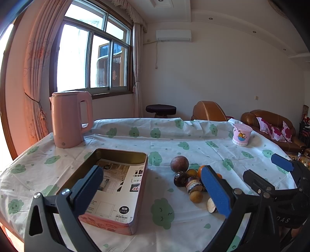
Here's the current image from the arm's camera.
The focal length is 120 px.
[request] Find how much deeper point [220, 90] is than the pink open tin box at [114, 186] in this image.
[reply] about 192.1 cm
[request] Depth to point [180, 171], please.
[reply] about 25.6 cm
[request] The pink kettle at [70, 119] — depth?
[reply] about 36.9 cm
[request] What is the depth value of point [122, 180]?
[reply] about 26.2 cm
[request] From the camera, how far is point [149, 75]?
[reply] about 247.1 cm
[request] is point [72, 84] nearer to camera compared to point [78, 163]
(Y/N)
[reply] N
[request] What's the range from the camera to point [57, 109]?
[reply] about 33.0 cm
